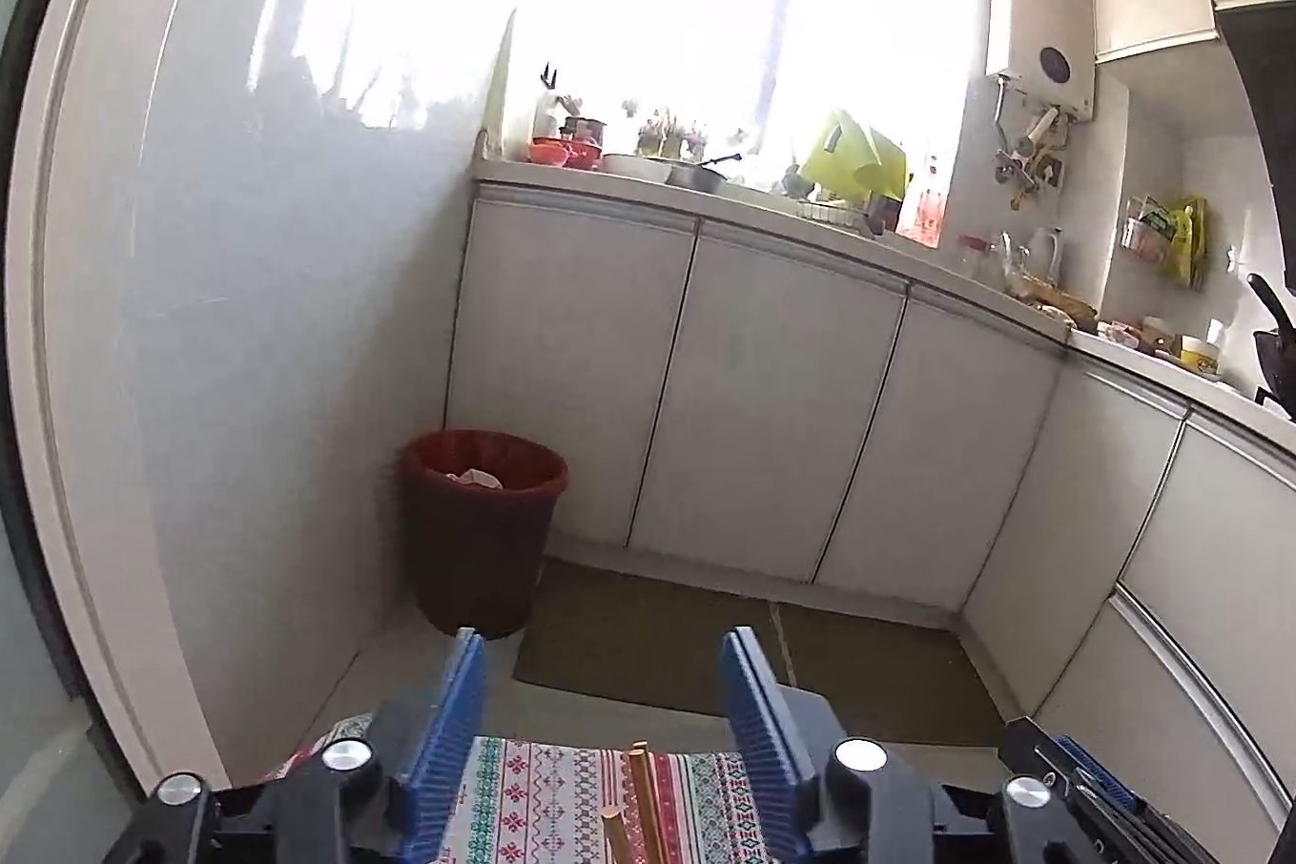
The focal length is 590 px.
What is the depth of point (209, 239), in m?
0.352
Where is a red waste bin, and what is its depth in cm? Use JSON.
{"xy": [473, 541], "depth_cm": 88.9}
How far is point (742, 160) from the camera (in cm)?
139.0
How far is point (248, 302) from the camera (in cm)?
43.4
